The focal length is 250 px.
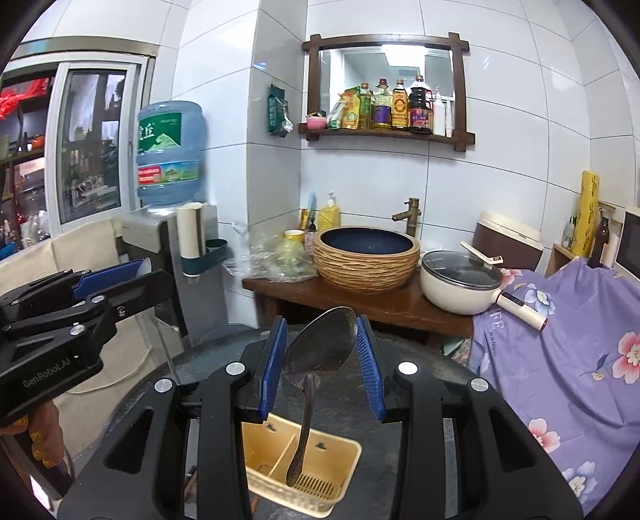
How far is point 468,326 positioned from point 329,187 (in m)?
0.832

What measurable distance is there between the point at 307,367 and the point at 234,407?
0.170ft

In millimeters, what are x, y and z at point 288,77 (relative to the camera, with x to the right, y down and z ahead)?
(-136, -805, 871)

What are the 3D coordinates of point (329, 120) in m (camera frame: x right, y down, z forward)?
(0.043, -0.585, 0.930)

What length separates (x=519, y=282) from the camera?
1.937 feet

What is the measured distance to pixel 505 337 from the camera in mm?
531

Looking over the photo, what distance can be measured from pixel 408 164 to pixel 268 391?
41.71 inches

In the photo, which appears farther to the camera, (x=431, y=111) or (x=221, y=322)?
(x=221, y=322)

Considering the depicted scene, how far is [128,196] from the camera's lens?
2.658 ft

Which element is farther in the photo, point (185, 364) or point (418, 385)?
point (185, 364)

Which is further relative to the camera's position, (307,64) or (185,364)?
(307,64)

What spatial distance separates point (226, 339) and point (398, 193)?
0.874 meters

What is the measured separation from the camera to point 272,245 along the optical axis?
897mm

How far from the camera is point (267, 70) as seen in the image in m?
0.735

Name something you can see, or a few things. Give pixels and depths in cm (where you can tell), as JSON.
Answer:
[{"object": "dark round glass table", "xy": [457, 365]}, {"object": "purple floral cloth", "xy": [560, 340]}, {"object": "metal spoon", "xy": [320, 344], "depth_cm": 11.4}]

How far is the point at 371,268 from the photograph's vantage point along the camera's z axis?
70.8 centimetres

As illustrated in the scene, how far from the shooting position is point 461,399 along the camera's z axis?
0.063 metres

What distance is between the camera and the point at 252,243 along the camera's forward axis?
34.92 inches
